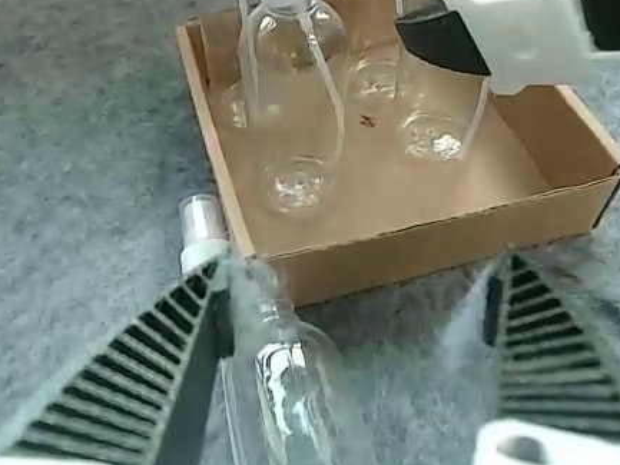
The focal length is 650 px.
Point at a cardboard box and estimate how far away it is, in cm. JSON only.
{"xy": [540, 176], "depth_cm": 29.1}
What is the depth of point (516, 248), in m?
0.265
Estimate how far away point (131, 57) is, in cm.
37.4
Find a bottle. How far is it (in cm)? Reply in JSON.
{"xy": [298, 30], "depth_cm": 22.6}
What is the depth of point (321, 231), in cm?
28.1
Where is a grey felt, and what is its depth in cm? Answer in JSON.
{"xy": [7, 152], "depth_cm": 32.8}
